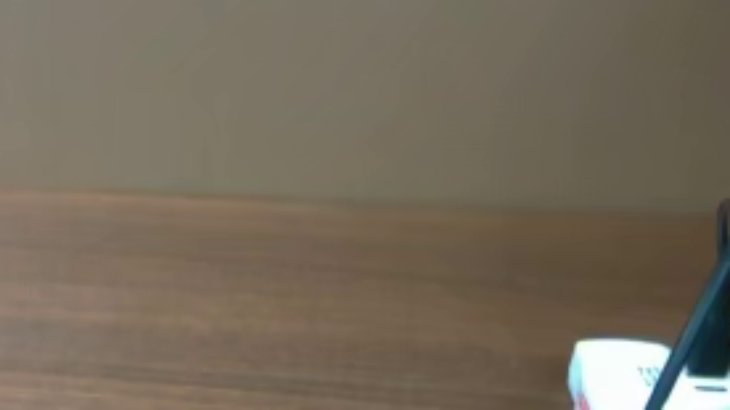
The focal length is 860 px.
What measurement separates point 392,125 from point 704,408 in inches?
13.06

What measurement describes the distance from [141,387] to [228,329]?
70mm

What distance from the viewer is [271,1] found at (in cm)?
58.4

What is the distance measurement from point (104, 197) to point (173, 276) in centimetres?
13.8

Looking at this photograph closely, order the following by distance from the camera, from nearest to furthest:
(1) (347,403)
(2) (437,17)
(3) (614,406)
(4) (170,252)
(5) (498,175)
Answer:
(3) (614,406) < (1) (347,403) < (4) (170,252) < (2) (437,17) < (5) (498,175)

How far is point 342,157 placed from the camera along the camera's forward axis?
0.632 m

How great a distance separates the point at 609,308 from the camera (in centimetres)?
52.3

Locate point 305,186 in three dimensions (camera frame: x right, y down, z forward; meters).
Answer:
(-0.046, -0.013, 0.640)

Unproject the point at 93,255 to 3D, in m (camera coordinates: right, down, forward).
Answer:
(-0.178, 0.033, 0.544)

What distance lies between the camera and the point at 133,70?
1.966 feet

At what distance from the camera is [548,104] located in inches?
24.40

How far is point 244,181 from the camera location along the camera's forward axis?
63.7 cm

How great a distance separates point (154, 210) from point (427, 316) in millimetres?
224

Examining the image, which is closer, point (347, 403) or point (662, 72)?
point (347, 403)

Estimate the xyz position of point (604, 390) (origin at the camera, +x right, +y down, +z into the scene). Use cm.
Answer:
(10.2, 8.1, 38.5)

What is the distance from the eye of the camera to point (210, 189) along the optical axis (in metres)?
0.639

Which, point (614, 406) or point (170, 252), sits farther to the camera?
point (170, 252)

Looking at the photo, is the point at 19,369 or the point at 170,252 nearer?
the point at 19,369

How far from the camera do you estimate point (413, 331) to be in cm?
48.5

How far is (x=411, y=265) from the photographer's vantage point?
0.556m

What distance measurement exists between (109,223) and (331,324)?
0.197 m

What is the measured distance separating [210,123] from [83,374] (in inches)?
9.60

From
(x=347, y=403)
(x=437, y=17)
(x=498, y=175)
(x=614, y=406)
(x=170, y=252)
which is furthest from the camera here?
(x=498, y=175)
